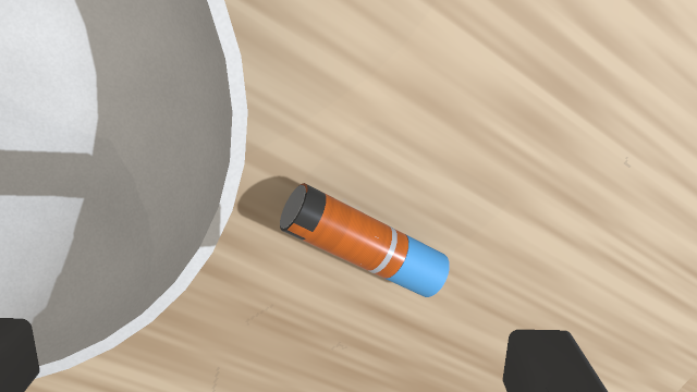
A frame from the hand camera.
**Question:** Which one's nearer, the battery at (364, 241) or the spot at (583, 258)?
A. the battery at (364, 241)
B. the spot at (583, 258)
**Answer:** A

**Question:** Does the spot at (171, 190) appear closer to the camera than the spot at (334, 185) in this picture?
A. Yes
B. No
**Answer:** A

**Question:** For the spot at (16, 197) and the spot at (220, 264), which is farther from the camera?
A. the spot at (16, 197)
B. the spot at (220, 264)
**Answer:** B

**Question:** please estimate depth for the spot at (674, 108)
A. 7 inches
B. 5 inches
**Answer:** A

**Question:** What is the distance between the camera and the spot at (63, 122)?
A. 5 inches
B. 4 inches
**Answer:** A

